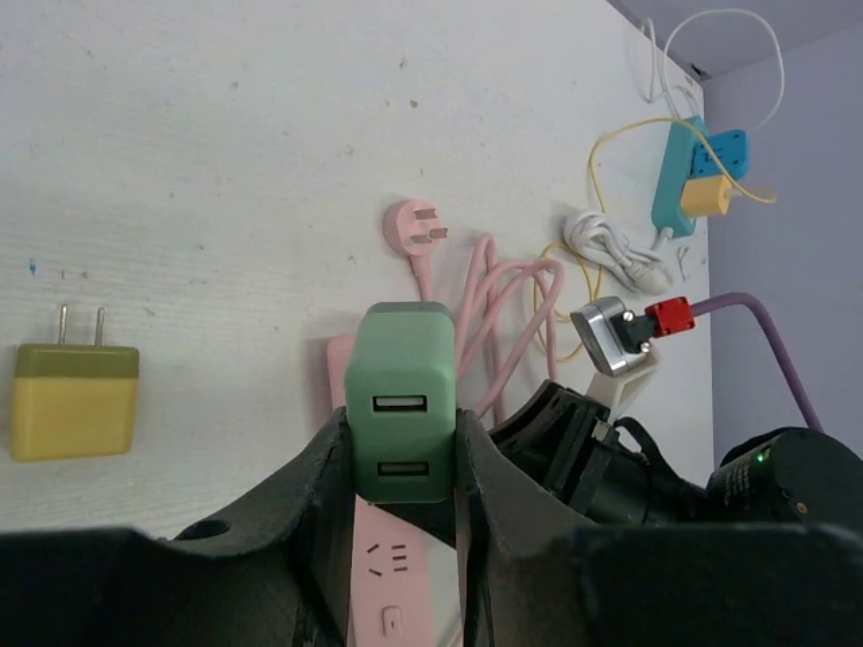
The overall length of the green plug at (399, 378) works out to five centimetres.
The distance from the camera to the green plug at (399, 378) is twelve centimetres.
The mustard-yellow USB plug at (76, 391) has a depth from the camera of twenty centimetres.
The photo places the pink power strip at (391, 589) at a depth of thirty centimetres.
